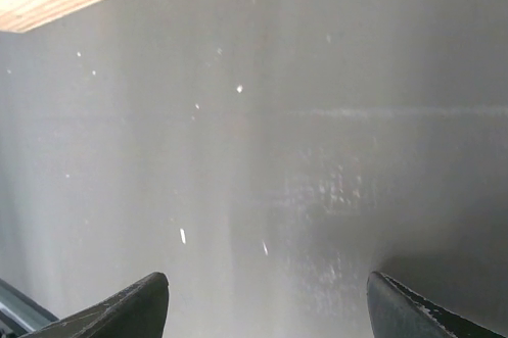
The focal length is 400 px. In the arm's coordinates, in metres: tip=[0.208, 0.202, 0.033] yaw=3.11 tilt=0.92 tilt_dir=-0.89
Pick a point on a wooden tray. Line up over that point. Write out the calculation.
Wooden tray: at (6, 4)
Where the gripper would land: (310, 263)
Offset right in the image: about -0.194 m
Offset up in the image: about 0.126 m
Image right, in the arm's axes = (cos(yaw), sin(yaw)) = (cos(3.11), sin(3.11)) = (-1.000, 0.032)
Image up, in the arm's axes = (-sin(yaw), cos(yaw)) = (-0.032, -1.000)
Move = offset right * image right + offset up * image up = -0.194 * (-1.000, 0.032) + 0.126 * (-0.032, -1.000) = (0.190, -0.132) m
New position = tip + move = (0.208, 0.202) + (0.190, -0.132) = (0.398, 0.070) m
Distance to move = sqrt(0.190^2 + (-0.132)^2) = 0.231 m
Already lined up (within 0.02 m)? 0.231 >= 0.02, so no
